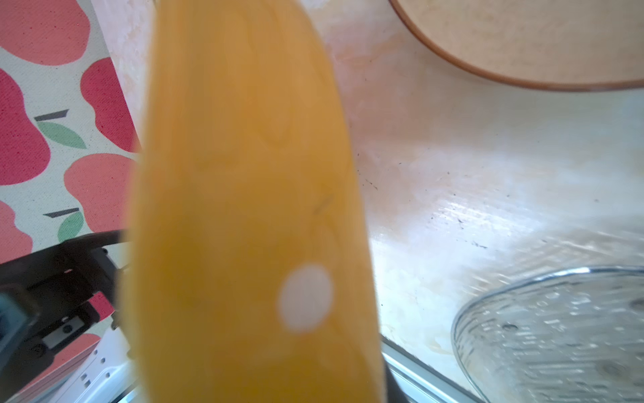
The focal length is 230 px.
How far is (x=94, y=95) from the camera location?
0.445 m

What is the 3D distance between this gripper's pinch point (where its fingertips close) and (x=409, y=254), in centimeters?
11.0

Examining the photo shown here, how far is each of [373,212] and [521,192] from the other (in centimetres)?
9.4

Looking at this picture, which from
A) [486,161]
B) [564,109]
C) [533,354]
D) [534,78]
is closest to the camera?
[534,78]

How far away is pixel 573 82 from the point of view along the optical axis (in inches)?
3.12

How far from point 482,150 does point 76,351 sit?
84.3cm

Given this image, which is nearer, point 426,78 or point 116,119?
point 426,78

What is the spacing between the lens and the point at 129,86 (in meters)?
0.401

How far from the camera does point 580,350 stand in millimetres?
134

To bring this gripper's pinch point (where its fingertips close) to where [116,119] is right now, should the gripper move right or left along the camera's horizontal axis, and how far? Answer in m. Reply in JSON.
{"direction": "left", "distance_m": 0.446}

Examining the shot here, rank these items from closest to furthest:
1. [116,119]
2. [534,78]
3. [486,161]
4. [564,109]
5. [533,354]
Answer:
[534,78] < [564,109] < [486,161] < [533,354] < [116,119]

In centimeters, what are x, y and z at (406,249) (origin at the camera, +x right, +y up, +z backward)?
(6.5, -4.3, -18.0)

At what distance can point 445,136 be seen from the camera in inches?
5.38

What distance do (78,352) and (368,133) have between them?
2.600 ft

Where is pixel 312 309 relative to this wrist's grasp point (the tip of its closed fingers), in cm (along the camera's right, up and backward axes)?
(-0.5, -0.3, -1.5)

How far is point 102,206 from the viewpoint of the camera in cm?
49.5

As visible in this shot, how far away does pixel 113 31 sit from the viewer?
0.360 metres

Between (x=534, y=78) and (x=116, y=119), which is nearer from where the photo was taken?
(x=534, y=78)

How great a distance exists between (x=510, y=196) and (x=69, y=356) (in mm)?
848

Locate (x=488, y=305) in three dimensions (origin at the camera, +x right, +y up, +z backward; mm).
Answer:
(114, -74, -157)

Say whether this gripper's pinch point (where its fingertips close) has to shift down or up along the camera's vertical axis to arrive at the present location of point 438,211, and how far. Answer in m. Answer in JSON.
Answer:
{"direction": "up", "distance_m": 0.038}

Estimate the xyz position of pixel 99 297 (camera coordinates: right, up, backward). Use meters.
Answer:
(-0.192, -0.083, -0.191)

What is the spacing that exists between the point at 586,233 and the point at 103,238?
318mm

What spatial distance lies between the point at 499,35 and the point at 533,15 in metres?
0.017

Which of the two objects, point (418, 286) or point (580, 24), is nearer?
point (580, 24)

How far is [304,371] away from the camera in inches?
2.44

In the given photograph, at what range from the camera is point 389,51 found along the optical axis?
139 mm
